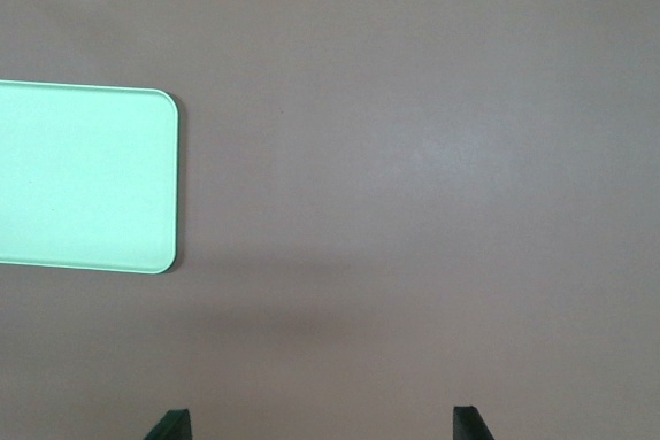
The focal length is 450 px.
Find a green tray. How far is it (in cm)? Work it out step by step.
Position in the image: (79, 159)
Endpoints: (72, 267), (83, 86)
Size in the image = √((83 − 72)² + (267 − 86)²) = 181 px
Real size ≈ 26.6 cm
Distance = focal length × real size ÷ size in the image = 450 × 26.6 ÷ 181 = 66.1 cm
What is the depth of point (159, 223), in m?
0.653
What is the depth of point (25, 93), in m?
0.638
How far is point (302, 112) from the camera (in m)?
0.630
